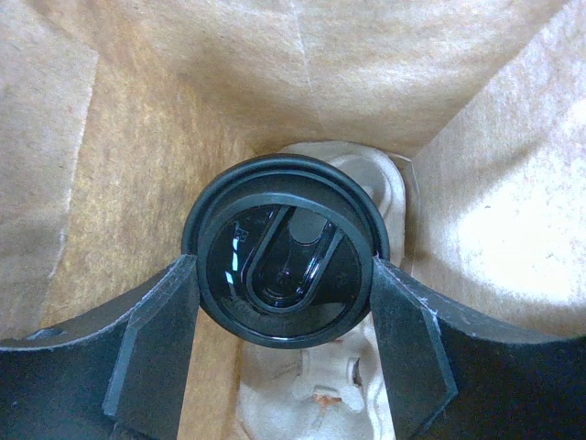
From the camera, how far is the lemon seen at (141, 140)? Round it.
No lemon in this image
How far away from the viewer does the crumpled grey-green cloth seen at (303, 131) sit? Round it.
Not visible
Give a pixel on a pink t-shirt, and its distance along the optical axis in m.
Not in this picture
